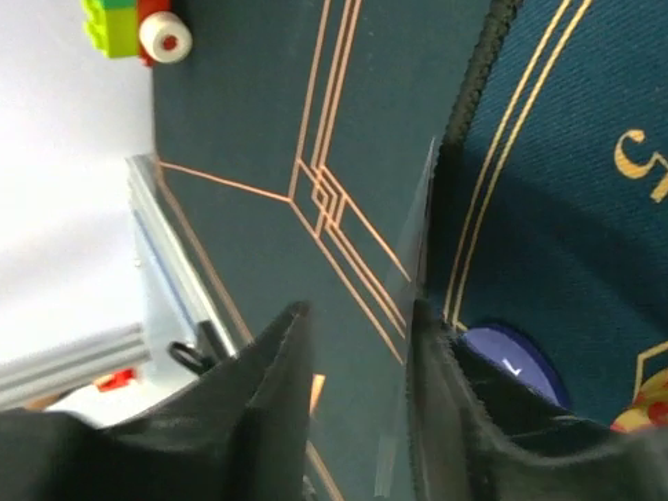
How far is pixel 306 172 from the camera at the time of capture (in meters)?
0.281

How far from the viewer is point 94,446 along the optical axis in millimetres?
41

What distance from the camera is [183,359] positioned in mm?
517

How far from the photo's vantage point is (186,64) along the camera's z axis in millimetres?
384

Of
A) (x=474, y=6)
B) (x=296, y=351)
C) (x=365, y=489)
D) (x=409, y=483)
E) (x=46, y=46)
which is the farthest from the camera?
(x=46, y=46)

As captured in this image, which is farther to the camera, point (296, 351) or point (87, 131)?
point (87, 131)

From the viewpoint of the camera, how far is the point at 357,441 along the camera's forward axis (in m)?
0.313

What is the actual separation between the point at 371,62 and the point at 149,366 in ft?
2.247

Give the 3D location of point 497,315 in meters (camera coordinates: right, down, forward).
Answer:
(0.052, 0.021, 0.186)

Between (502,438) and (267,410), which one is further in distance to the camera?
(267,410)

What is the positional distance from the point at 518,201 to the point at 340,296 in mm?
134

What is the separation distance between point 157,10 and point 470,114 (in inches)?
9.91

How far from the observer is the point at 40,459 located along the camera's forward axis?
0.040m

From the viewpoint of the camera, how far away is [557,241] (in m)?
0.157

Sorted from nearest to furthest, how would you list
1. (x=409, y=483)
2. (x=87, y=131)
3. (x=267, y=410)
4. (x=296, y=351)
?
(x=267, y=410), (x=296, y=351), (x=409, y=483), (x=87, y=131)

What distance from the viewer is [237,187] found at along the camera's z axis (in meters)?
0.366

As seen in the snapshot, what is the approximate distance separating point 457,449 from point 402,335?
0.156 metres

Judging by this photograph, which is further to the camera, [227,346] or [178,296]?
[178,296]

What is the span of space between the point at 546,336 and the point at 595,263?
31 mm

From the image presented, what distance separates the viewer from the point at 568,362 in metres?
0.166

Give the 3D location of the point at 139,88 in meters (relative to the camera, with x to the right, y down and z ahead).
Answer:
(-0.172, -0.144, 0.539)

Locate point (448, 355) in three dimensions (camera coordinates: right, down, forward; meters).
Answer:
(0.020, 0.018, 0.103)

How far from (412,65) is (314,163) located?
87 mm
